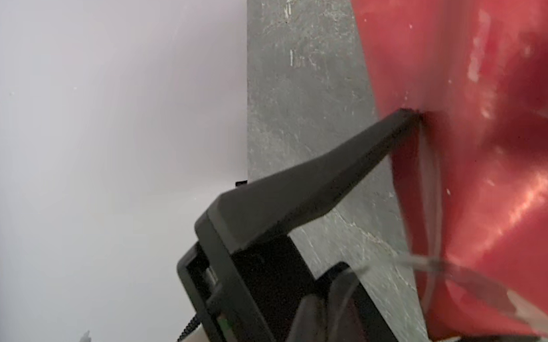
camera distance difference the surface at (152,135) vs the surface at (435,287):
504 millimetres
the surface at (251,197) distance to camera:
171 millimetres
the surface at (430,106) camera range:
155 millimetres
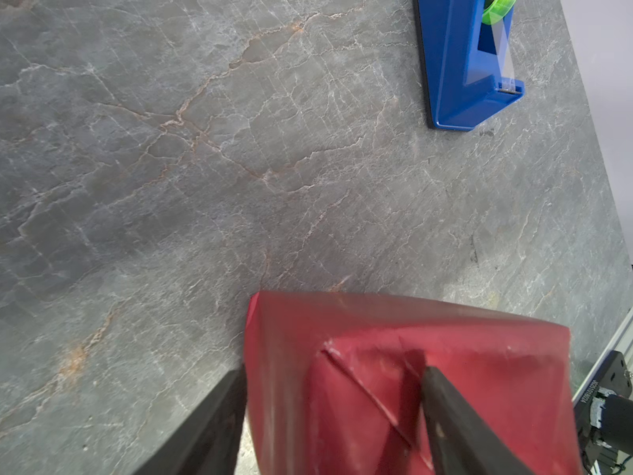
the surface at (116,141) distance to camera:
174 millimetres
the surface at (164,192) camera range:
183 millimetres
